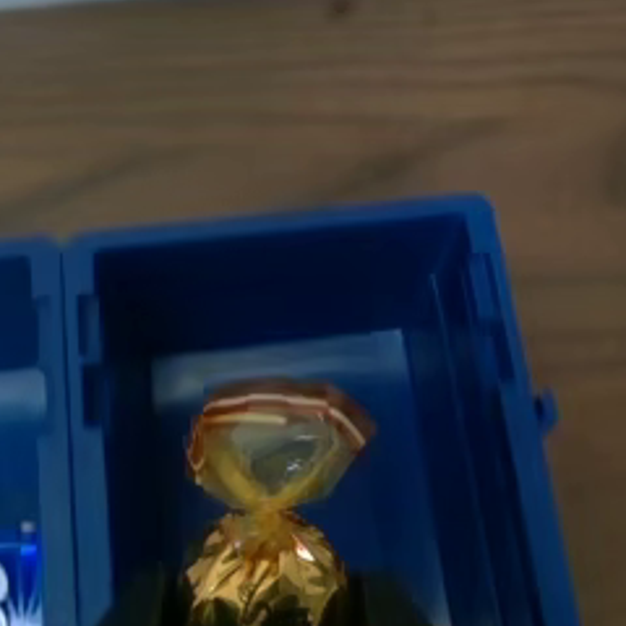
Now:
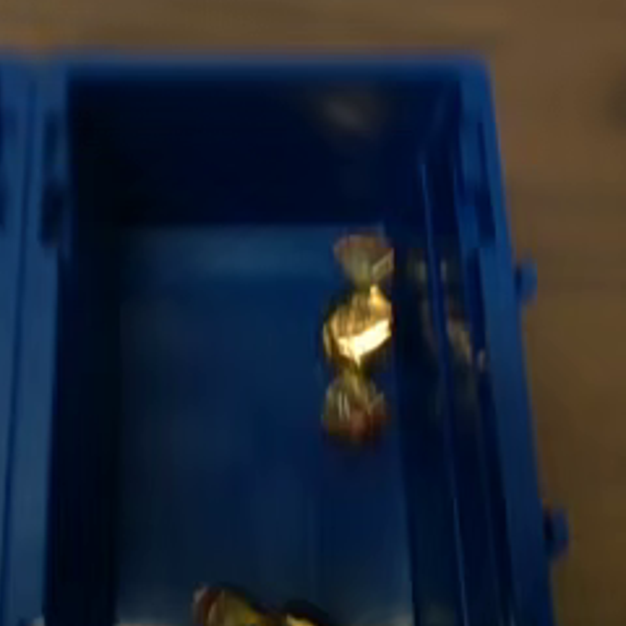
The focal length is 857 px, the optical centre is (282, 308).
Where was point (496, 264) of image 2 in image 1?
[517, 397]
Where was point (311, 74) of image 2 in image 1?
[323, 226]
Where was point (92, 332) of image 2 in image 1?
[136, 480]
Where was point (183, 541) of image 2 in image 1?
out of view
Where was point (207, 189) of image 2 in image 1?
[230, 320]
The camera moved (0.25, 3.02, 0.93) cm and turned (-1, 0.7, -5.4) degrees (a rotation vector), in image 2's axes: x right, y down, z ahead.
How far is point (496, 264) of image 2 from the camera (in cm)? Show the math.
Match in image 1: (517, 397)
Lens distortion: small
Without the rotation = (517, 397) rotated by (1, -0.7, 5.4) degrees = (497, 403)
Disparity in y = 403 − 264 = 139 px
Pixels from centre = 403 − 308 = 95 px
Depth = (focal length × move down − pixels from centre × move ahead) ÷ disparity = (857 × 3.02 − 95 × 0.93) ÷ 139 = (2588.14 − 88.35) ÷ 139 = 2499.79 ÷ 139 = 18.0 cm
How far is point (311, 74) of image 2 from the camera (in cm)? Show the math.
Match in image 1: (323, 226)
Lens distortion: small
Without the rotation = (323, 226) rotated by (1, -0.7, 5.4) degrees = (321, 215)
Disparity in y = 215 − 74 = 141 px
Pixels from centre = 215 − 308 = -93 px
Depth = (focal length × move down − pixels from centre × move ahead) ÷ disparity = (857 × 3.02 − (-93) × 0.93) ÷ 141 = (2588.14 − (-86.49)) ÷ 141 = 2674.63 ÷ 141 = 19.0 cm
